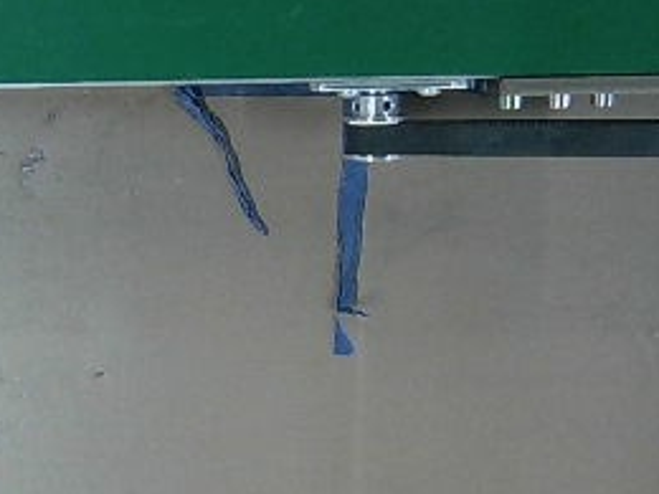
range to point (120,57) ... 35.1 centimeters
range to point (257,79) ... 35.6 centimeters
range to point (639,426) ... 46.3 centimeters
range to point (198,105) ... 42.7 centimeters
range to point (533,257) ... 44.8 centimeters
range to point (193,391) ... 44.5 centimeters
